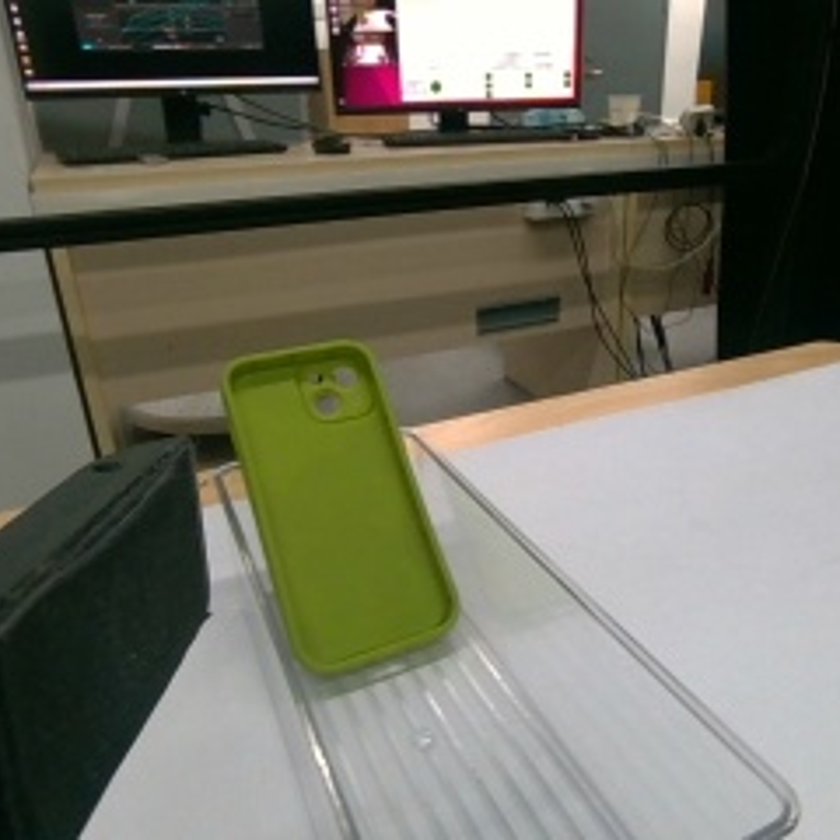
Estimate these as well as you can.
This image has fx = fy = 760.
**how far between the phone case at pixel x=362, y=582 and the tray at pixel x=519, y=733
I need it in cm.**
9.4 centimeters.

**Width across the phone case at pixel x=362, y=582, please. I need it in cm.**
7.4 centimeters.

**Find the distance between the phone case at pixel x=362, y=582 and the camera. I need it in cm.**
33.5 centimeters.

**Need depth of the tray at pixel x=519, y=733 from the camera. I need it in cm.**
28.9 centimeters.

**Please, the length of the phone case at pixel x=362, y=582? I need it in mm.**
152 millimeters.

